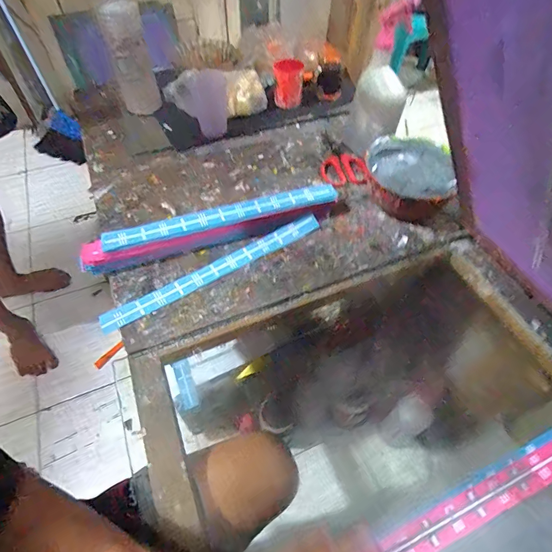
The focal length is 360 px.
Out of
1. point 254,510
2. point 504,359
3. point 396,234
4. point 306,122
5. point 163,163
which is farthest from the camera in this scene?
point 306,122

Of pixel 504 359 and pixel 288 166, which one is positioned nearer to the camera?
pixel 504 359

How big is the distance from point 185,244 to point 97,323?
17.7 centimetres

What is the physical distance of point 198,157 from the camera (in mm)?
771

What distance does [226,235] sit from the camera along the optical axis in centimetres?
61.0

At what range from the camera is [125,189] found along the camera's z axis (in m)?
0.709

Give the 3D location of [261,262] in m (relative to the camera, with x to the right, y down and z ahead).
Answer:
(-0.023, -0.022, 0.604)

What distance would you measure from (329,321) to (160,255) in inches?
11.47

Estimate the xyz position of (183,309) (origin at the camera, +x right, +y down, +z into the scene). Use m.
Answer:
(-0.138, 0.051, 0.544)

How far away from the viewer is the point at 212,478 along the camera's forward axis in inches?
19.74

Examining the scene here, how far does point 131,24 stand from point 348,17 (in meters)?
0.544

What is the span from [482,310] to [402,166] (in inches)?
11.70

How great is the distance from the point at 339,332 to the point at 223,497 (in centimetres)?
28.0

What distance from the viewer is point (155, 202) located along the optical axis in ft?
2.230

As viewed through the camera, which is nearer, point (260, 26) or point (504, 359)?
point (504, 359)

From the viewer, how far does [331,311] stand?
0.572 m

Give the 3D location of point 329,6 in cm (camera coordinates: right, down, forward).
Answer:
(13.8, -69.5, 93.9)

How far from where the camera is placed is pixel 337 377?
54.4 cm

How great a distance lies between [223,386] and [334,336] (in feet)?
0.602

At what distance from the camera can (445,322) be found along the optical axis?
0.569 m

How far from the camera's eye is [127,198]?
70.0 centimetres

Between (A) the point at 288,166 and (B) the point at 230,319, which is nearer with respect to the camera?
(B) the point at 230,319

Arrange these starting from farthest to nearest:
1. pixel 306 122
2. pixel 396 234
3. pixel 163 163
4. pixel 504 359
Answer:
pixel 306 122
pixel 163 163
pixel 396 234
pixel 504 359
